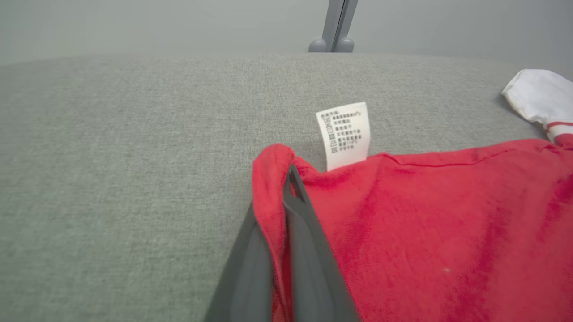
> Can you tell if the post seen at (335, 27) is more than 90 centimetres away from the camera?
A. Yes
B. No
B
> Range to point (49, 215)?
A. 11.1 centimetres
B. 6.1 centimetres
A
> Now determine: point (358, 94) or point (414, 57), which is farther from the camera?
A. point (414, 57)
B. point (358, 94)
A
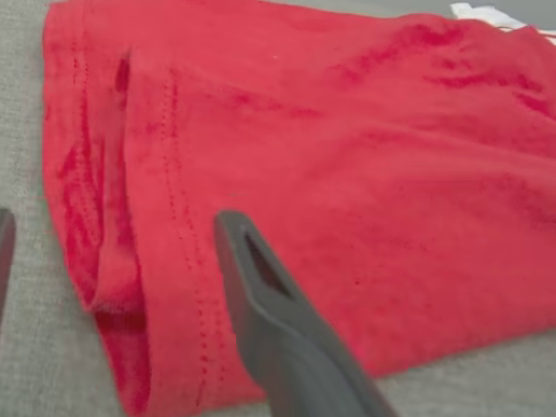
> Can you tell if the red garment seen at (412, 174) is more than 40 centimetres away from the camera?
A. Yes
B. No
B
> Range to point (262, 265)?
A. 5.4 centimetres
B. 9.4 centimetres
C. 3.1 centimetres
B
> Now determine: point (3, 152) or point (383, 75), which is farther from the camera?
A. point (383, 75)
B. point (3, 152)
A
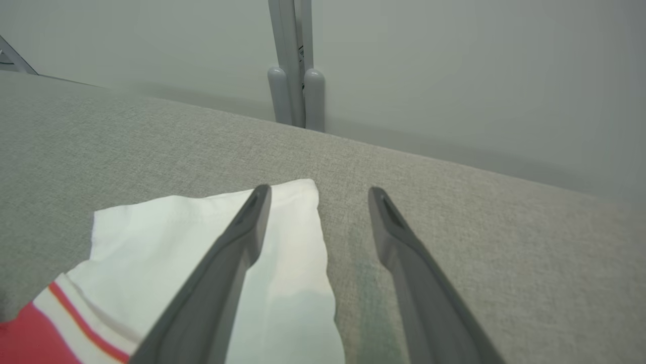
> Can you tell if the grey metal post seen at (295, 75) is more than 90 centimetres away from the camera?
A. No
B. Yes
A
> Range to the sleeve seen at (166, 237)?
A. 14.9 centimetres
B. 24.8 centimetres
C. 8.9 centimetres
A
> Now determine: point (64, 28) or point (427, 25), which is farther from the camera?
A. point (427, 25)
B. point (64, 28)
B
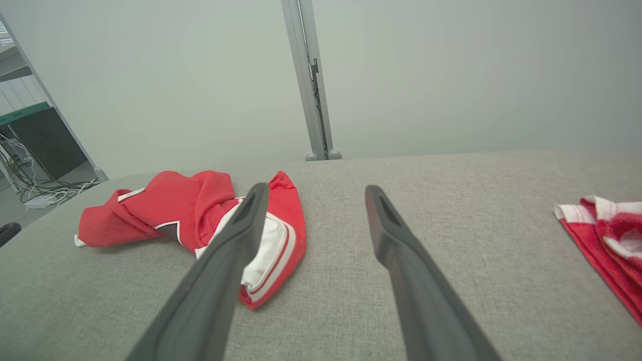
> Can you tell if the garment seen at (170, 210) is more than 60 centimetres away from the camera?
A. Yes
B. No
B
> Range to point (125, 137)?
A. 338.7 centimetres
B. 91.2 centimetres
C. 175.8 centimetres
D. 47.3 centimetres
B
> Now determine: point (51, 290) or point (475, 102), which is farther from the camera?
A. point (475, 102)
B. point (51, 290)
A
